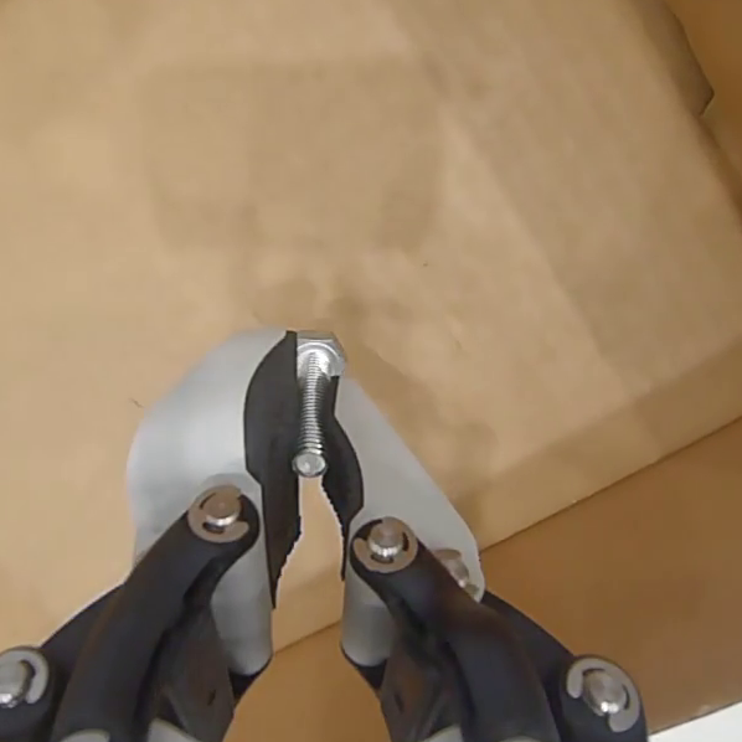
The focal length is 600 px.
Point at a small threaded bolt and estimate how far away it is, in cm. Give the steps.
Position in the image: (313, 405)
Edge pixels: (315, 477), (322, 336)
Size in pixels = √((322 - 315)² + (477 - 336)²) = 141 px
Physical size ≈ 3.2 cm
Depth = focal length · physical size / size in pixels = 600 · 3.2 / 141 = 13.6 cm
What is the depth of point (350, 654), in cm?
9.7
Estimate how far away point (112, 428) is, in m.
0.171
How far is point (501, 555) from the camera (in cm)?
16.4
